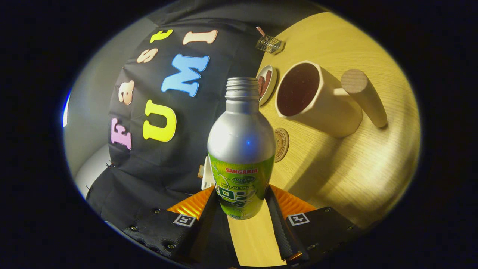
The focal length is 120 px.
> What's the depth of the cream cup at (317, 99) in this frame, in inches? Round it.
3
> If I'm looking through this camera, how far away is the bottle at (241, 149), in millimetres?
84
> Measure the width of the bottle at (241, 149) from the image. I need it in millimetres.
55
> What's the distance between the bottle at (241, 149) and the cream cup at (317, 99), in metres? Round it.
0.08
